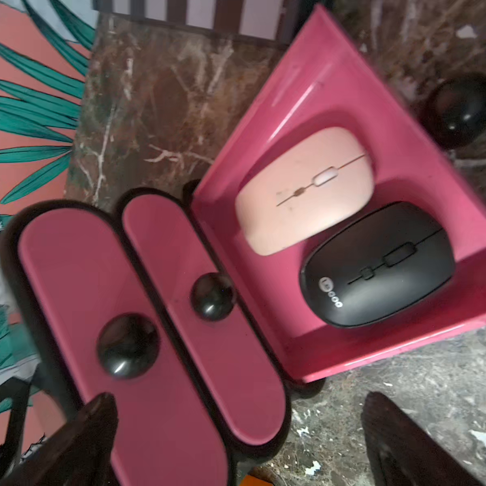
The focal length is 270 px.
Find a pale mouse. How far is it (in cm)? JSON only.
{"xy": [312, 188], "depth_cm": 18.1}
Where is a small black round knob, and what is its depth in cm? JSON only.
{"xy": [128, 341], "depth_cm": 13.1}
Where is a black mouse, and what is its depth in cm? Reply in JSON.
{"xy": [384, 262], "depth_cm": 16.3}
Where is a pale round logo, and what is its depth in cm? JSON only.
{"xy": [325, 282], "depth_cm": 18.3}
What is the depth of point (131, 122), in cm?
35.9
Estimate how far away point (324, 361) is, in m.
0.204
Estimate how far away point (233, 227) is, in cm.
26.3
